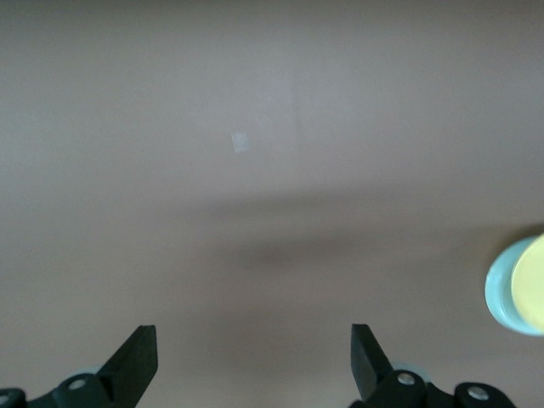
How long would a straight line from the spot at pixel x=365, y=201 to the spot at pixel x=376, y=140 be? Use centimeters. -> 10.1
The spot at pixel x=348, y=227 is how far from the spot at pixel x=38, y=169? Use centimeters. -> 53.2
From where this photo was taken, how far away is the spot at pixel x=233, y=243? Use centimeters. -> 57.0
